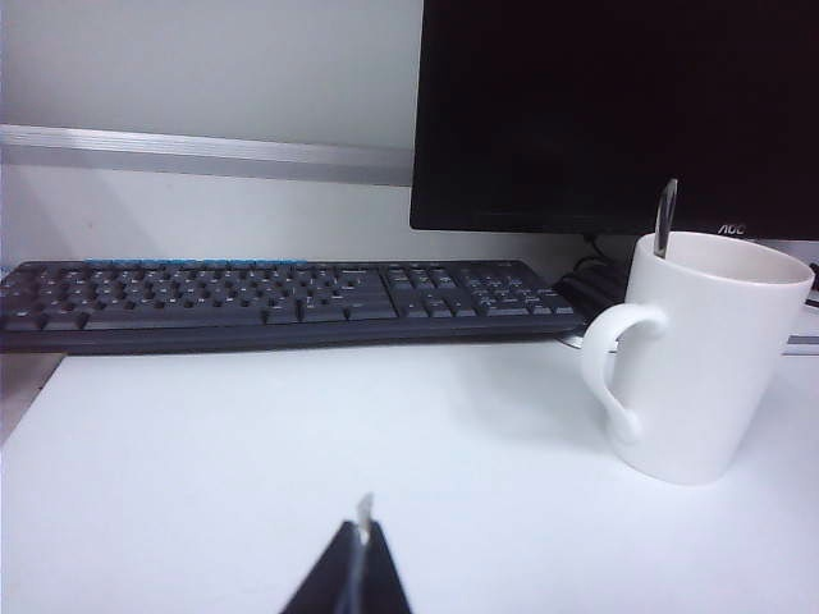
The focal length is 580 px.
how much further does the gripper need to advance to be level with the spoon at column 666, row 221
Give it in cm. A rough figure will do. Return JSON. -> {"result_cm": 21}
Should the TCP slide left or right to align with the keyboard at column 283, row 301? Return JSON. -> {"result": "left"}
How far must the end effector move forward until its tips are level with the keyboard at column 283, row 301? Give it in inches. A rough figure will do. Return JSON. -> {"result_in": 13}
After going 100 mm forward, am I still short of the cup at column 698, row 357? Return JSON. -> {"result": true}
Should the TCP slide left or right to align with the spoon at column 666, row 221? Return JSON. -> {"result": "right"}
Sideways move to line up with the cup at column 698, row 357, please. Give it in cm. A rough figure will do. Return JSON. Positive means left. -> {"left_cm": -15}
